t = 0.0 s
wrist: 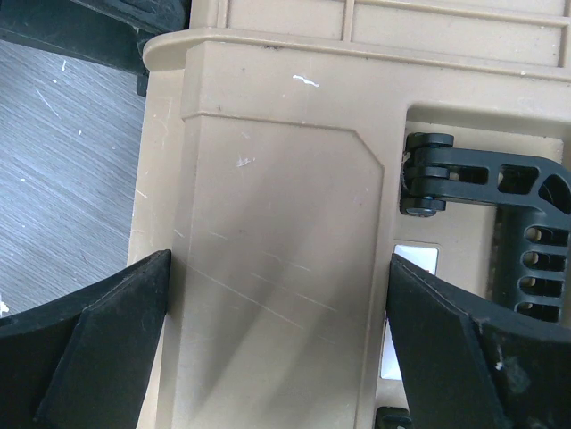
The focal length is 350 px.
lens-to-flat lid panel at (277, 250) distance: 12.9cm.
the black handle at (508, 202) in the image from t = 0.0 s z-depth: 13.3cm.
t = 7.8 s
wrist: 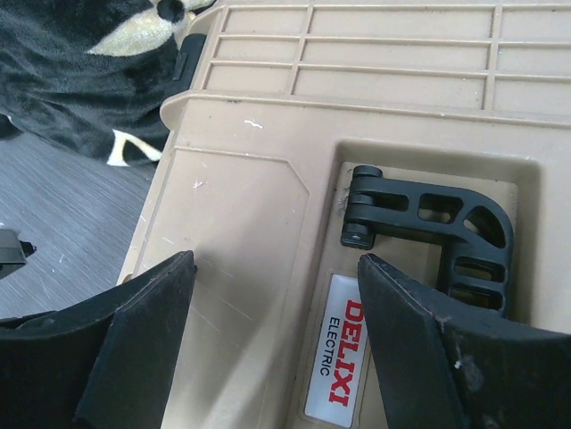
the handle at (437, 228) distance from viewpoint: 13.7cm.
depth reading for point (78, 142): 40.0cm.
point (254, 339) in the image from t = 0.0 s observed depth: 12.9cm.
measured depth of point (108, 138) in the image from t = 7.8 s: 39.4cm.
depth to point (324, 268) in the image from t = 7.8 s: 15.7cm.
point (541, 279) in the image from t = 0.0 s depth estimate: 13.6cm.
